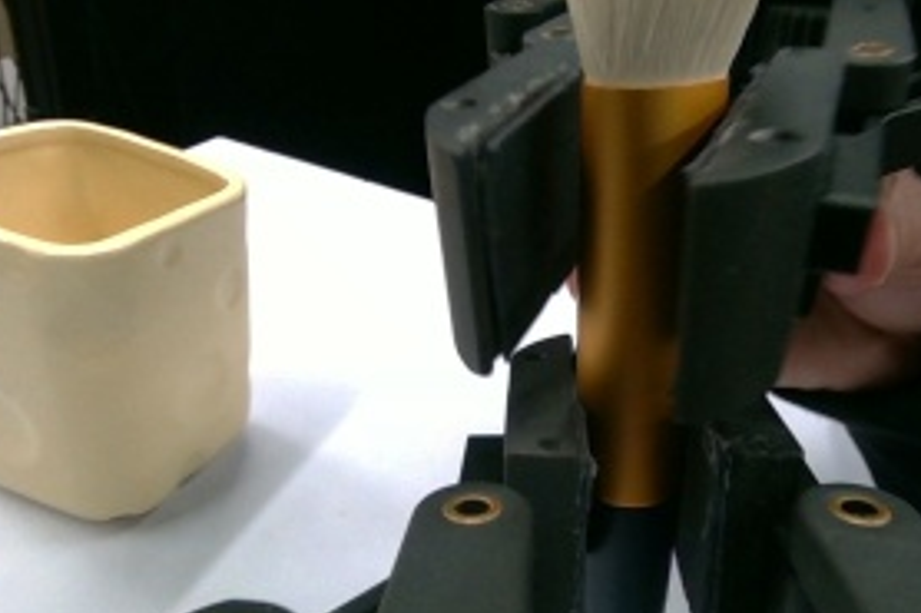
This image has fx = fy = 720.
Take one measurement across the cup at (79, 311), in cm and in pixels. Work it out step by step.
True size ≈ 14.0 cm
Edge pixels: (36, 124), (126, 515)
Size in pixels = √((126 - 36)² + (515 - 124)²) = 401 px
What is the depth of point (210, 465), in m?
0.289
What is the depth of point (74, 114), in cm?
125.3
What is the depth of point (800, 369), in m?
0.205
